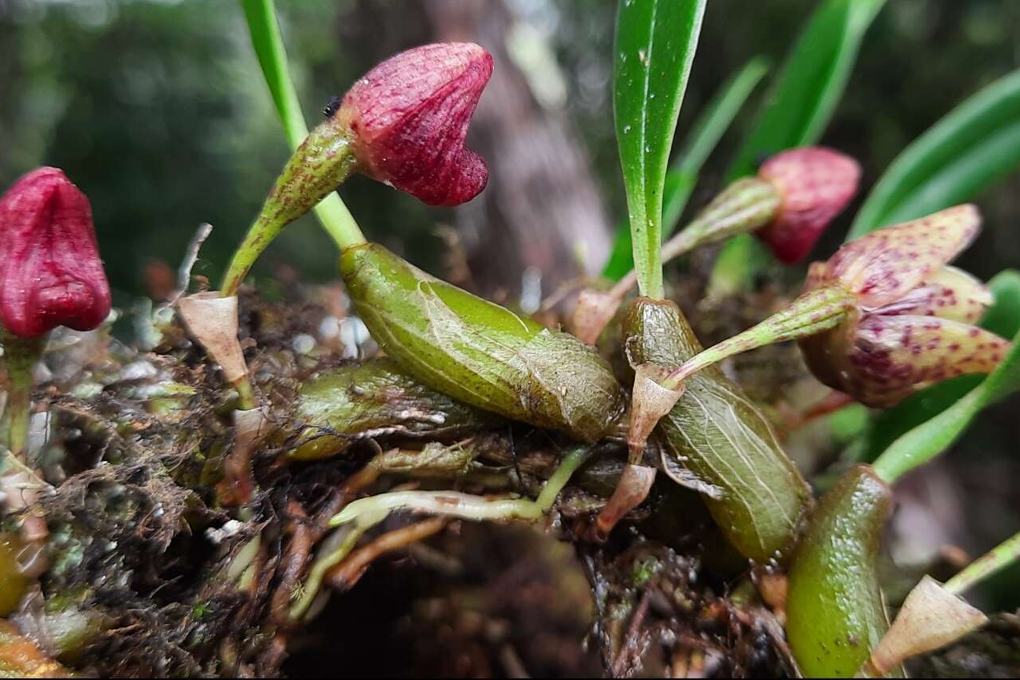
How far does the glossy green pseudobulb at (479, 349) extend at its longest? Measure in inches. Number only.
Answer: 0.6
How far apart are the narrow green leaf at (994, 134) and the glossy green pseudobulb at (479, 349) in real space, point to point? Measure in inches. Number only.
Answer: 2.5
